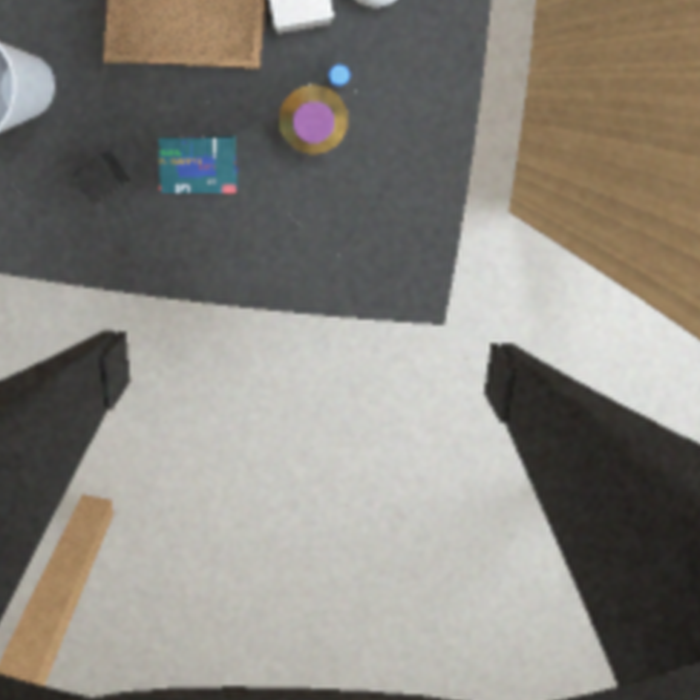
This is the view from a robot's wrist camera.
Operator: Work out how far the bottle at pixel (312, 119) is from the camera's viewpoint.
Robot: The bottle at pixel (312, 119) has a depth from the camera of 0.39 m.
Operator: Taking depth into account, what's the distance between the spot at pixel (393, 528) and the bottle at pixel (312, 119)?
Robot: A straight line from the spot at pixel (393, 528) to the bottle at pixel (312, 119) would be 1.55 m long.
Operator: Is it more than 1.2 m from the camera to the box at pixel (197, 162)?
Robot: No.
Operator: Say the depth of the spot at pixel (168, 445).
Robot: The estimated depth of the spot at pixel (168, 445) from the camera is 1.58 m.
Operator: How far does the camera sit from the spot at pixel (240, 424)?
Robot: In this image, the depth of the spot at pixel (240, 424) is roughly 1.56 m.
